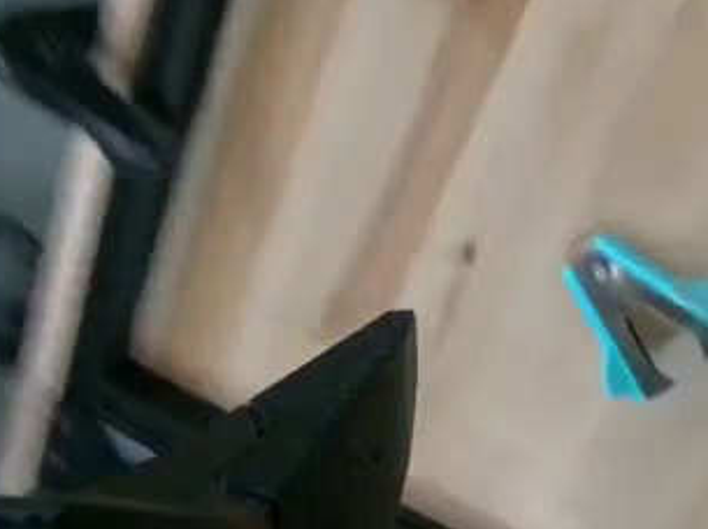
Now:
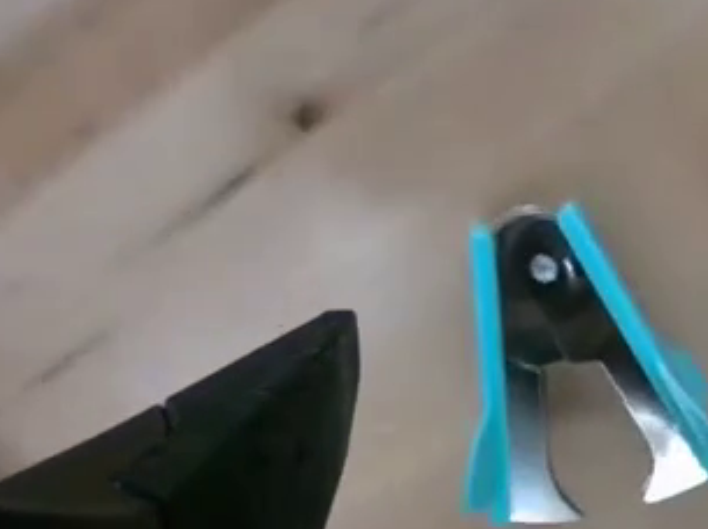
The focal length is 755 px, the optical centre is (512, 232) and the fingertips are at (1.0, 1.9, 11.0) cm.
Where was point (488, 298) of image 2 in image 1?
[580, 294]
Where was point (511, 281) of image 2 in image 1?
[589, 285]
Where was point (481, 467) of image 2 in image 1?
[611, 377]
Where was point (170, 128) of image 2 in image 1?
[416, 289]
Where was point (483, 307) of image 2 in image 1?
[580, 299]
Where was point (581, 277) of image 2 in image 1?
[621, 271]
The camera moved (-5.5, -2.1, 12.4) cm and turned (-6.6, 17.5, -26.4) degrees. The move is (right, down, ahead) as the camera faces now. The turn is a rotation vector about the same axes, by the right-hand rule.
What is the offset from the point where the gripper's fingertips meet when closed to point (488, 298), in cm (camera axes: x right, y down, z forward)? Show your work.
Match in image 1: (580, 294)
Lens distortion: small
Without the rotation = (580, 294) rotated by (6.6, -17.5, 26.4) degrees = (339, 181)
Shift in x = 339 - 488 = -149 px
Pixels from centre = 339 - 512 = -173 px
Depth = (focal length × move right - pixels from centre × move ahead) / shift = (755 × (-5.5) - (-173) × 12.4) / (-149) = (-4152.5 - (-2145.2)) / (-149) = -2007.3 / (-149) = 13.5 cm
Right of the camera = (x - centre x) × depth / focal length = (488 - 512) × 13.5 / 755 = -0.4 cm
Down from the camera = (y - centre y) × depth / focal length = (298 - 232) × 13.5 / 755 = 1.2 cm
From the fingertips = (right, down, depth) - fingertips = (-0.4, 1.2, 13.5) - (1.0, 1.9, 11.0) = (-1.4, -0.7, 2.5) cm
Between the fingers? no
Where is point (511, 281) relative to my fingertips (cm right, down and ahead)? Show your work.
Match in image 1: (589, 285)
Lens distortion: small
Without the rotation = (589, 285) rotated by (6.6, -17.5, 26.4) degrees = (352, 176)
Shift in x = 352 - 511 = -159 px
Pixels from centre = 352 - 512 = -160 px
Depth = (focal length × move right - pixels from centre × move ahead) / shift = (755 × (-5.5) - (-160) × 12.4) / (-159) = (-4152.5 - (-1984)) / (-159) = -2168.5 / (-159) = 13.6 cm
Right of the camera = (x - centre x) × depth / focal length = (511 - 512) × 13.6 / 755 = 0.0 cm
Down from the camera = (y - centre y) × depth / focal length = (281 - 232) × 13.6 / 755 = 0.9 cm
From the fingertips = (right, down, depth) - fingertips = (0.0, 0.9, 13.6) - (1.0, 1.9, 11.0) = (-1.0, -1.0, 2.6) cm
Between the fingers? no
